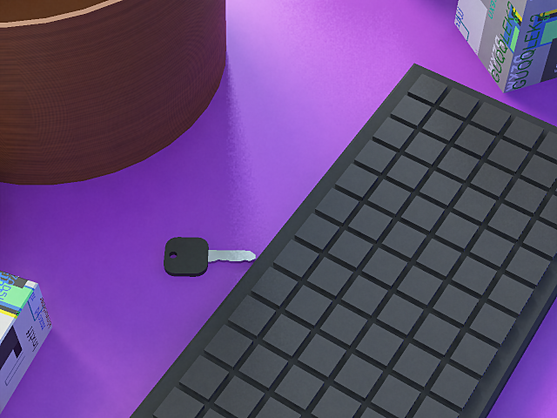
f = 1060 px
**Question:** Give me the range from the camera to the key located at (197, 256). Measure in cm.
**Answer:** The key located at (197, 256) sits about 52.4cm away.

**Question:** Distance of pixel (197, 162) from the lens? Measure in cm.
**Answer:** Around 56.4cm.

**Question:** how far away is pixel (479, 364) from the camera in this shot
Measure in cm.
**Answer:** It's roughly 47.3cm from the lens.

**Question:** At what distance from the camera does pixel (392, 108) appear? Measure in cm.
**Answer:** 56.9cm from the camera.

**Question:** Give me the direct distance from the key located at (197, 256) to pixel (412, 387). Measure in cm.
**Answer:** Roughly 12.7cm in a straight line.

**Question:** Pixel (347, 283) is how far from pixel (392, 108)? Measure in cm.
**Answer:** It's about 11.6cm.

